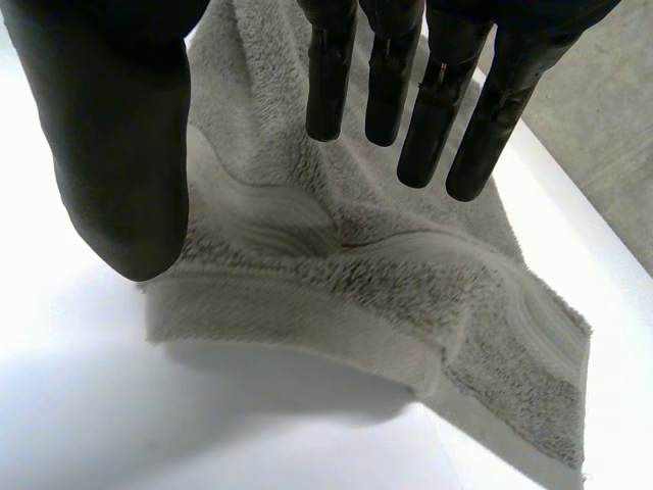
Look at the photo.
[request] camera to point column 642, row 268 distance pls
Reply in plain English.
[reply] Close to 0.551 m.
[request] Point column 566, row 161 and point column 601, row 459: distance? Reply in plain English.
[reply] approx 0.520 m
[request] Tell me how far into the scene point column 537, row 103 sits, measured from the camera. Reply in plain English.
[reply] Roughly 0.681 m.
